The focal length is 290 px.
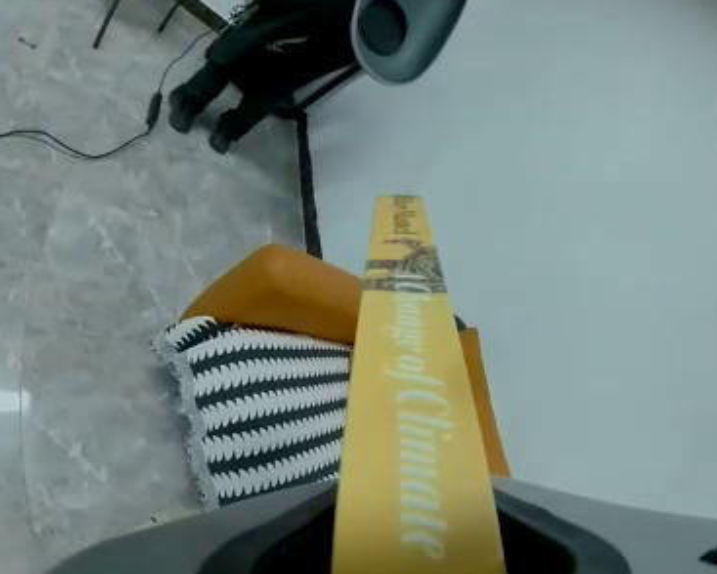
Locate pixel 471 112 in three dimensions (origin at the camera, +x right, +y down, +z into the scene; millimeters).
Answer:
(448, -752, 1122)

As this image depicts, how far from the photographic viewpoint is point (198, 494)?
60.8 cm

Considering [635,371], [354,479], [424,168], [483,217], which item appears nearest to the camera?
[354,479]

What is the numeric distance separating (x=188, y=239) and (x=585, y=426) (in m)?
1.34

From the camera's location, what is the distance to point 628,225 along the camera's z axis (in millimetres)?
700

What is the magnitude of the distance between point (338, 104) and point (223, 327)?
1535mm

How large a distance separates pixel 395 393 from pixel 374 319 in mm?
33

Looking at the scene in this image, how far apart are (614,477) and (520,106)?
4.447ft

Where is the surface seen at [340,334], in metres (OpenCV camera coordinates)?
(-0.045, 0.118, 0.730)

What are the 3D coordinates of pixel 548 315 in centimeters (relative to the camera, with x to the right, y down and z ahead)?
(56.9, 7.2, 77.7)

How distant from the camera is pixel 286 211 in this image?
140.4 cm

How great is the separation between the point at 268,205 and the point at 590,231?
125.8 cm

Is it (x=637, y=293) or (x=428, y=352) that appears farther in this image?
(x=637, y=293)

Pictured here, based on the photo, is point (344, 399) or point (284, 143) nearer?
point (344, 399)

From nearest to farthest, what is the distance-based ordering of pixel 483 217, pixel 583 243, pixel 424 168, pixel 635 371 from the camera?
pixel 635 371, pixel 583 243, pixel 483 217, pixel 424 168

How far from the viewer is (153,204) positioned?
2.818 ft

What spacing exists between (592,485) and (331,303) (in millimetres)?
876

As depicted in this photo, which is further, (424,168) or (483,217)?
(424,168)

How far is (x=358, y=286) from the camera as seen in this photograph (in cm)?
63.1

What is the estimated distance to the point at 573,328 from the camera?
72.4cm

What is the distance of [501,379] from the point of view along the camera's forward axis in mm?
801

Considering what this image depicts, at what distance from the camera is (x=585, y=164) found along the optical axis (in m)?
0.82

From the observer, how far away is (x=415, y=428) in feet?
0.25
